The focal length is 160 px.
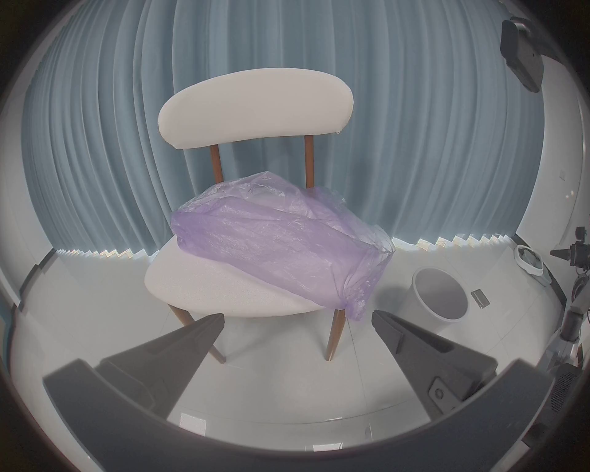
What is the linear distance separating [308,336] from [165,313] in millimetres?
648

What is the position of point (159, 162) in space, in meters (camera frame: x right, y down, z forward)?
(-0.596, -0.330, 0.529)

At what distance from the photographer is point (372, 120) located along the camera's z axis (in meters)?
0.50

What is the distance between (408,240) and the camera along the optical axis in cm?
86.7

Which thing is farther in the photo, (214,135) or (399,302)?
(399,302)

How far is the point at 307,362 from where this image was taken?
1.458ft

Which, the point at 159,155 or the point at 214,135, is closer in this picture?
the point at 214,135

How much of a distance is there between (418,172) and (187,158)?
1.09 meters

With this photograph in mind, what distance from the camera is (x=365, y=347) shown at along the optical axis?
47.6 centimetres

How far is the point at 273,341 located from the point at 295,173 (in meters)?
0.65

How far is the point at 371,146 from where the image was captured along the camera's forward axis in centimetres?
55.7

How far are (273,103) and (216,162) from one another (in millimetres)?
249

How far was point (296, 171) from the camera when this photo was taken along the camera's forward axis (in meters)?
0.62

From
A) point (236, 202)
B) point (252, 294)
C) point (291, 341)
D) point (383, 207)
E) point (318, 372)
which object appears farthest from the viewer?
point (383, 207)

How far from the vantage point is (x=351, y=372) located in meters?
0.41

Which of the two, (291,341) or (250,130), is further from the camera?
(291,341)

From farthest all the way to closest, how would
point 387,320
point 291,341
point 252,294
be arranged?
point 291,341 → point 252,294 → point 387,320

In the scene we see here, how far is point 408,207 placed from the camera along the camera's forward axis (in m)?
0.79

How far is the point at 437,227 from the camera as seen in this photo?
2.607ft

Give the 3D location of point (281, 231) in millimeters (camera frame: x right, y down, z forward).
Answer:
(-20, -8, 235)

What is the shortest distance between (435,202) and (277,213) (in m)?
0.91

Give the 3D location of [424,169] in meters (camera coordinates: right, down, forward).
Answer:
(0.668, -0.347, 0.642)

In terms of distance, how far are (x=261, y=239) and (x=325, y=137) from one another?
1.676 feet
